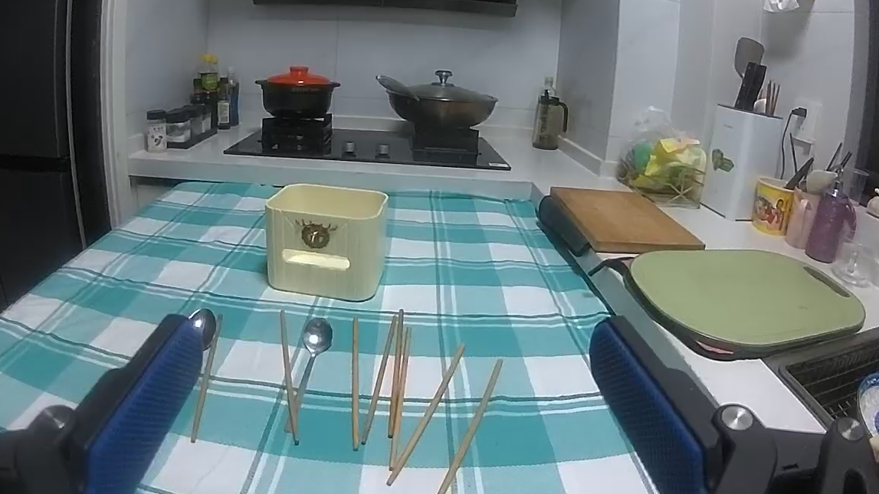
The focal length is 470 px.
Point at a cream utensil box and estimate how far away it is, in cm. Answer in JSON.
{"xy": [323, 233], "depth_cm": 61.4}
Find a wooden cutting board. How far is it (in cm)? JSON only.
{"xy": [616, 220], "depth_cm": 76.9}
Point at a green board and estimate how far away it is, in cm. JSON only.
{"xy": [744, 302], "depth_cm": 47.9}
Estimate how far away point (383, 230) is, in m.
0.661
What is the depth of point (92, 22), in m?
0.924
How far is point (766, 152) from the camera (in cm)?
80.3
